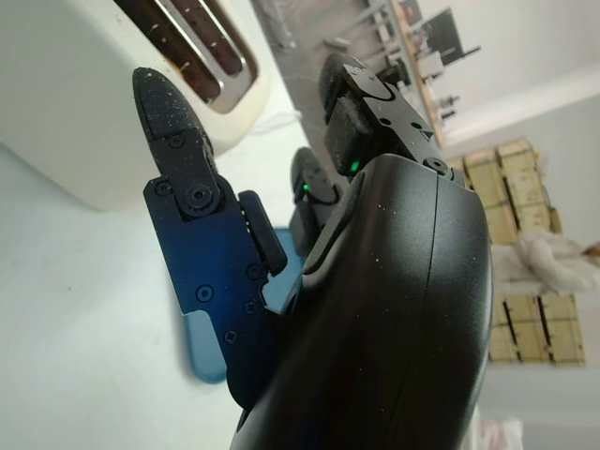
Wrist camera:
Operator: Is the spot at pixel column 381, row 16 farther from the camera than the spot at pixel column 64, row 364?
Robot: yes
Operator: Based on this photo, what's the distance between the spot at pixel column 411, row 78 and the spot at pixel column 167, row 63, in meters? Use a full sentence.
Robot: Taking depth into account, the spot at pixel column 411, row 78 and the spot at pixel column 167, row 63 are 2.79m apart.
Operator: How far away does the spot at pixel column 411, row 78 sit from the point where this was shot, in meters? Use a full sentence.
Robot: The z-distance from the camera to the spot at pixel column 411, row 78 is 2.44m.
